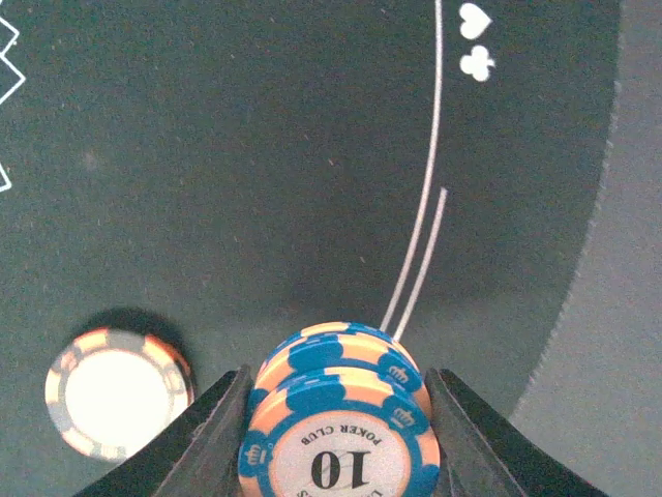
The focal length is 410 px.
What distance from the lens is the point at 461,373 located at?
12.6 centimetres

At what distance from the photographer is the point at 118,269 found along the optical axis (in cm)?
11.5

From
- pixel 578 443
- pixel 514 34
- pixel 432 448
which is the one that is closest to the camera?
pixel 432 448

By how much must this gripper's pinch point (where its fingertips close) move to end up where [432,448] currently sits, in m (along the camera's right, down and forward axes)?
(0.018, 0.006, -0.016)

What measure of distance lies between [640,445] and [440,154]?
12.0 cm

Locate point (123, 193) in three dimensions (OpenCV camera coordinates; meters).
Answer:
(-0.056, -0.016, 0.112)

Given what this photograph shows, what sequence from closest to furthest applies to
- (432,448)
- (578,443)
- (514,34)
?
(432,448)
(514,34)
(578,443)

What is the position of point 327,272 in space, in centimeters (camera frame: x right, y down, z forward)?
(0.0, 0.7, 11.9)

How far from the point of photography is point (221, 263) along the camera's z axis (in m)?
0.116

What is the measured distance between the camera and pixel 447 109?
113mm

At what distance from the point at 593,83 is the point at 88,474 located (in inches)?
7.52

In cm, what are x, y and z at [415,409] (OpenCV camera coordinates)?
(1.7, 3.1, 7.7)

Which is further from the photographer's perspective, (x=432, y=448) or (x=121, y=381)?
(x=121, y=381)

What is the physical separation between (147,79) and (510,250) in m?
0.114

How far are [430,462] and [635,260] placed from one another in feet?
0.312

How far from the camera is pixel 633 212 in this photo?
0.398 feet

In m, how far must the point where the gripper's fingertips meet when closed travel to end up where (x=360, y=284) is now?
0.034

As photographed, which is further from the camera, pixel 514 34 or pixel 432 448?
pixel 514 34

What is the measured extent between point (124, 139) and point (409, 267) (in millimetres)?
88

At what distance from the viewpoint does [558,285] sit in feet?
0.405

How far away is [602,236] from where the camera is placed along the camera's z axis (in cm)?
12.2

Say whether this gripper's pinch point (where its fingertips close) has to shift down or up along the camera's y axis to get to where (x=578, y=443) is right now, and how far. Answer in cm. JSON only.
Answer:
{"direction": "down", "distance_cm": 3.1}

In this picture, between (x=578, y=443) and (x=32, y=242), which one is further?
(x=578, y=443)

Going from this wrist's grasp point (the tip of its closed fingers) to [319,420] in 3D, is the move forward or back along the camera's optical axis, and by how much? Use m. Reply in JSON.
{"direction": "back", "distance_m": 0.018}

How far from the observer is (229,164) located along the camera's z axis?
0.112m

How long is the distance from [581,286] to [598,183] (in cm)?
3.1

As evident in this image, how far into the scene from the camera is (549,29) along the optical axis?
11.1 cm
